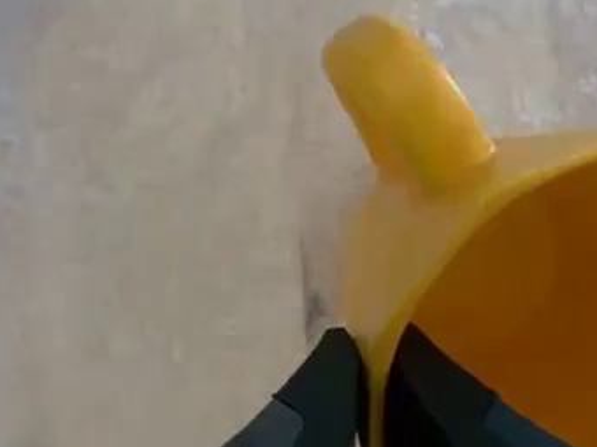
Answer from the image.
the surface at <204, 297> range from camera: 20 centimetres
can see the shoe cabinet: NO
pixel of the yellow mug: <587, 295>
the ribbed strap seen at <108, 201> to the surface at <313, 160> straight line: Not found
